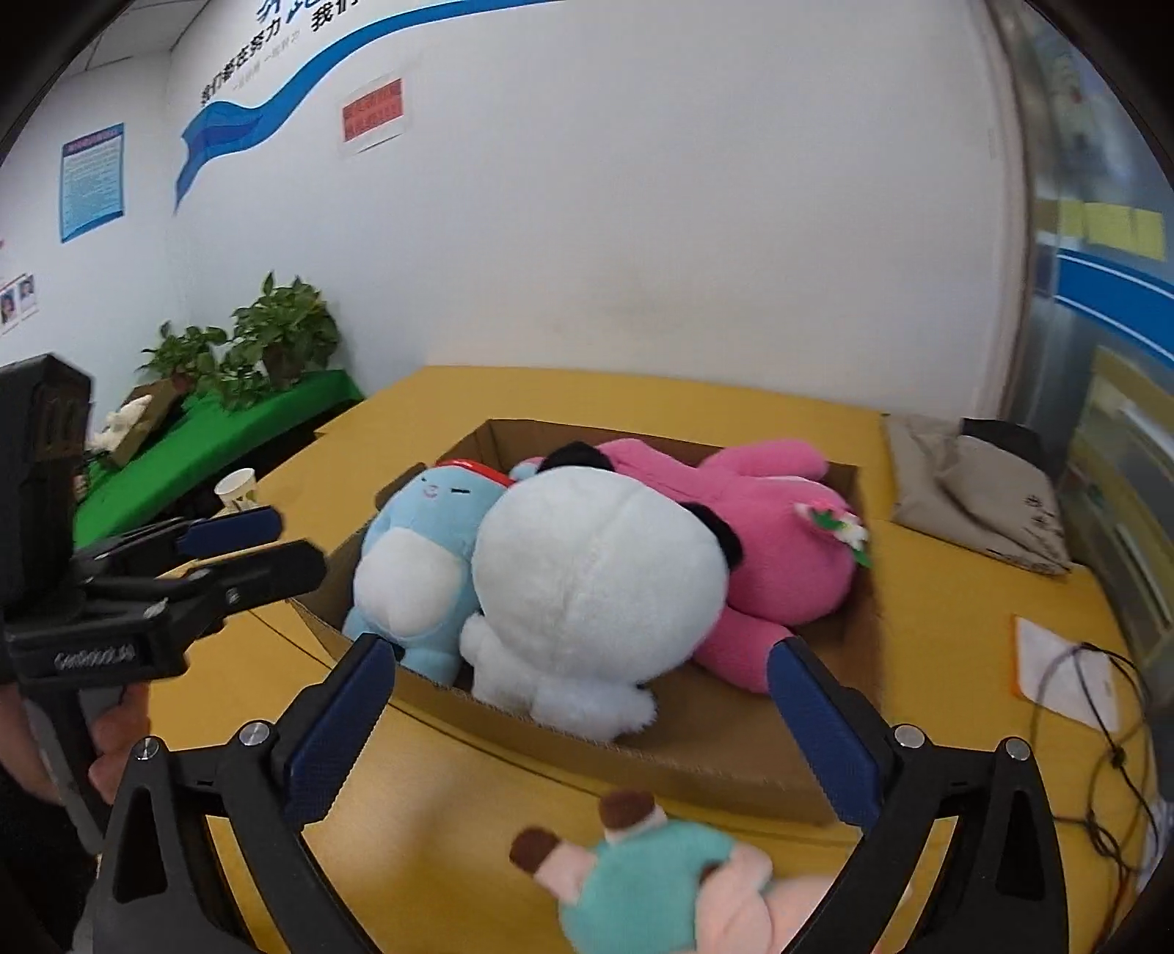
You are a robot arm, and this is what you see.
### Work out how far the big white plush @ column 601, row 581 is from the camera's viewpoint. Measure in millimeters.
228 millimeters

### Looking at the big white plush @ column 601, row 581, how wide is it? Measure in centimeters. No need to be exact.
14 centimeters

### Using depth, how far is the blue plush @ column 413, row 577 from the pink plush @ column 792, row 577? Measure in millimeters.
280 millimeters

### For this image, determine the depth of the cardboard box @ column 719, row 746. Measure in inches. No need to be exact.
11 inches

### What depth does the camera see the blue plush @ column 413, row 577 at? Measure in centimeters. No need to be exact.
31 centimeters

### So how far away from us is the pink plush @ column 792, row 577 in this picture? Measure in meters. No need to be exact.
0.30 meters

